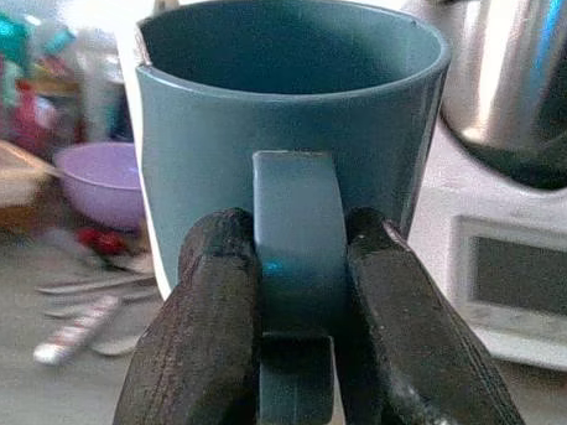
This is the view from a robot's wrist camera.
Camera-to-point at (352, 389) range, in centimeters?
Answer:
7.4
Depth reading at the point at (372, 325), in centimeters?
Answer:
6.5
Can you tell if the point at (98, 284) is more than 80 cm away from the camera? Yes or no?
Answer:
No.
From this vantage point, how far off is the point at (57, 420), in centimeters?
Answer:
25.8
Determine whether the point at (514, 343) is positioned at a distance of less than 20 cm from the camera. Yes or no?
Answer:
No.
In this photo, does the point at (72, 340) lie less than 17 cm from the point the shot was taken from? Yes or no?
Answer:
No.
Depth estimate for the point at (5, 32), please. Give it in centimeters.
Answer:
56.2
